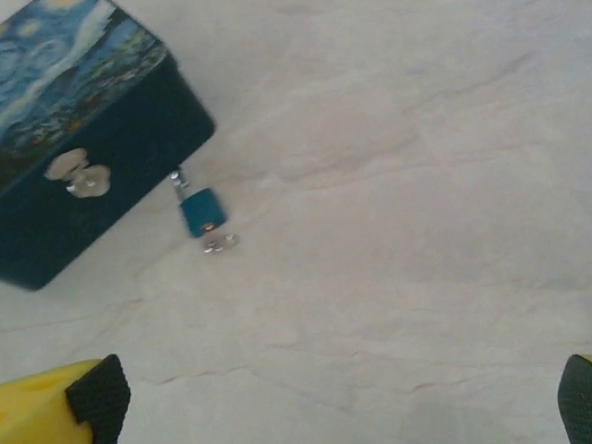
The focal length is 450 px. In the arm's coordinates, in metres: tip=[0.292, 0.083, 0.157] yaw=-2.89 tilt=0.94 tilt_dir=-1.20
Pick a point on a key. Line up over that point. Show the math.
Key: pixel (216, 241)
Spot straight below the gripper: (388, 413)
Offset right in the image ~ -0.101 m
Offset up in the image ~ 0.100 m
Image right, in the arm's axes = (cos(yaw), sin(yaw)) = (cos(-2.89), sin(-2.89)) = (-0.969, -0.249)
Image up, in the arm's axes = (-sin(yaw), cos(yaw)) = (0.249, -0.969)
Move = offset right * image right + offset up * image up = -0.101 * (-0.969, -0.249) + 0.100 * (0.249, -0.969) = (0.123, -0.072) m
Target = tip + move = (0.292, 0.083) + (0.123, -0.072) = (0.415, 0.011) m
Length of the move = sqrt(0.123**2 + (-0.072)**2) = 0.143 m
Already lined up (within 0.02 m)? 0.143 >= 0.02, so no
